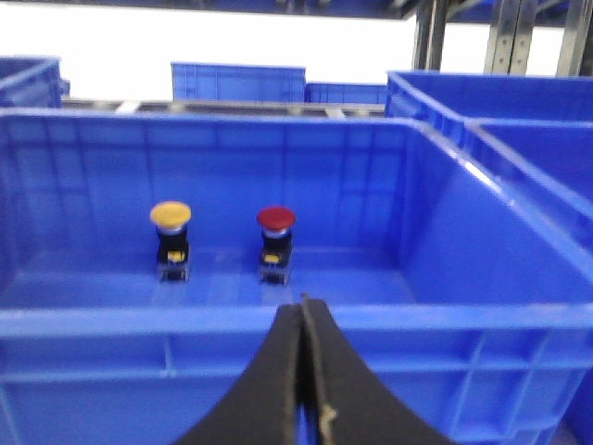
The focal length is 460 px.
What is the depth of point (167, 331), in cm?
17.5
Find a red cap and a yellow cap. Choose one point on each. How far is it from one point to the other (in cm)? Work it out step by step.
Red cap: pixel (276, 218), depth: about 45.0 cm
Yellow cap: pixel (170, 213), depth: about 44.3 cm
Gap in the image plane: about 10.3 cm
Depth gap = 45.0 - 44.3 = 0.7 cm
Straight-line distance = sqrt(gap in the image plane^2 + depth gap^2) = sqrt(10.3^2 + 0.7^2) = 10.3 cm
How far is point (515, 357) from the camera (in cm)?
20.9
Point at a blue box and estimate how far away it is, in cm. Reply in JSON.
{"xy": [460, 296], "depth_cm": 37.1}
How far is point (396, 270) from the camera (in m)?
0.506
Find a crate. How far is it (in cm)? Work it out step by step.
Position in the image: (196, 81)
Edges: (173, 81), (303, 84)
Size in the image = sqrt((303 - 173)^2 + (84 - 81)^2) = 130 px
Actual size: about 41.0 cm
Distance = focal length * actual size / size in the image = 460 * 41.0 / 130 = 145.1 cm
